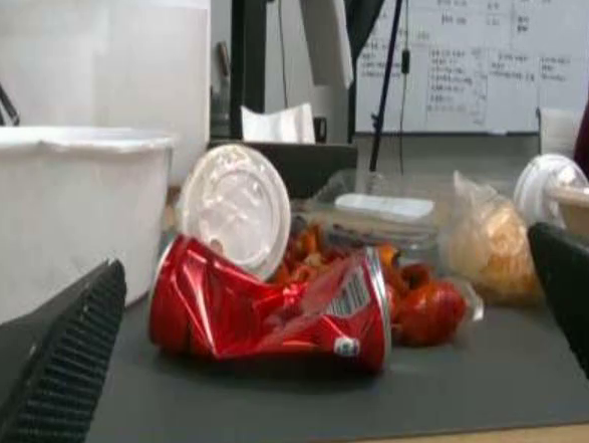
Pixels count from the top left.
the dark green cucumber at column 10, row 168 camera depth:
no dark green cucumber in this image
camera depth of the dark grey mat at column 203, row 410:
24 cm
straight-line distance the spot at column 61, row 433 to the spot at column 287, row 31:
265 cm
